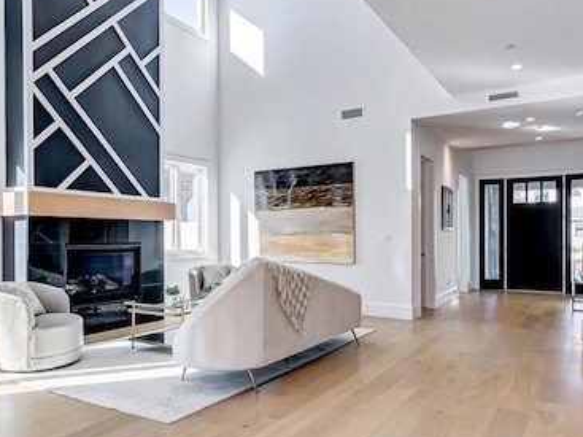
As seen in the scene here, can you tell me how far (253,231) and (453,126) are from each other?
3.46m

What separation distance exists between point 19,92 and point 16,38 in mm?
600

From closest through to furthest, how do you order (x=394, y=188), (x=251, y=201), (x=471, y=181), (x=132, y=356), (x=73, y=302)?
(x=132, y=356) < (x=73, y=302) < (x=394, y=188) < (x=251, y=201) < (x=471, y=181)

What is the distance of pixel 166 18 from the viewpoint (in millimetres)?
7446

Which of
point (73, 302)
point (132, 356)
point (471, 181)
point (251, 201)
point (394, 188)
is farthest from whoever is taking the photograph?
point (471, 181)

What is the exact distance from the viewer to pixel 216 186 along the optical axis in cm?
820

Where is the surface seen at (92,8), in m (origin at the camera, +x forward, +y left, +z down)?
(5.71, 2.33, -2.44)

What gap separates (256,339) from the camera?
3476mm

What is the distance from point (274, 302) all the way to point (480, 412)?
5.24 ft

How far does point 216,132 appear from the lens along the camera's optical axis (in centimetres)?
827

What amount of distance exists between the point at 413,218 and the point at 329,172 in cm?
142

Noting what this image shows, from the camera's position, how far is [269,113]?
776 cm

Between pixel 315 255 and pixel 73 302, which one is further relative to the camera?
pixel 315 255

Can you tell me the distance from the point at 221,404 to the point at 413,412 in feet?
4.22

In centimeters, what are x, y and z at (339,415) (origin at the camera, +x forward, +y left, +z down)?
(300, -30, 126)

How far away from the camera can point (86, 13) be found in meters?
5.63

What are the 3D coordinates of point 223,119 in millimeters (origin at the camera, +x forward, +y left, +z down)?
(8261, 1173, -1673)

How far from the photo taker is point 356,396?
334 centimetres

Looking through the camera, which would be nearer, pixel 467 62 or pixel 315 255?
pixel 467 62

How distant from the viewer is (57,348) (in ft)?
13.4

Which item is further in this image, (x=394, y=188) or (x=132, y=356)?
(x=394, y=188)

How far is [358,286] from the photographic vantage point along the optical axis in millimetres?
6903

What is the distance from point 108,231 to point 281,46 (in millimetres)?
3972
